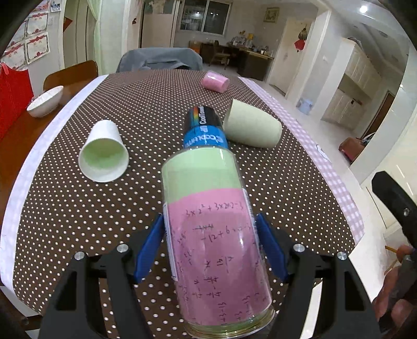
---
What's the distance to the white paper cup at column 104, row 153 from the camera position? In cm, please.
Around 19.2cm.

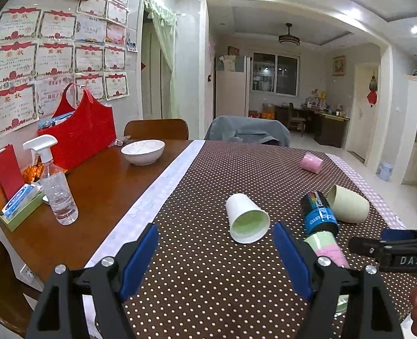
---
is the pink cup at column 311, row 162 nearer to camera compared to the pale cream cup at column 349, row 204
No.

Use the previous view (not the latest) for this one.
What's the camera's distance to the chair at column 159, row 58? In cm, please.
It's roughly 70.6cm from the lens.

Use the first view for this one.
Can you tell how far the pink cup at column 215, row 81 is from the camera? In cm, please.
I'd say 42.9cm.

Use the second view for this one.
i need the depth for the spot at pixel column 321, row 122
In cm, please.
Looks like 337.6cm.

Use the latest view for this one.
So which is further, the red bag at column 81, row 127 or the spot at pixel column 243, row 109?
The spot at pixel column 243, row 109 is deeper.

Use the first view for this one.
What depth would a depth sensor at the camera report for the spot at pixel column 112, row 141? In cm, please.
Approximately 17.4cm.

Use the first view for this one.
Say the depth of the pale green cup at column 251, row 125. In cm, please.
Roughly 25.8cm from the viewpoint.

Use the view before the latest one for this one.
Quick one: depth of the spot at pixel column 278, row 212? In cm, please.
Close to 21.8cm.

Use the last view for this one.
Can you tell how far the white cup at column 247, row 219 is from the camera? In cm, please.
That's 31.0cm.

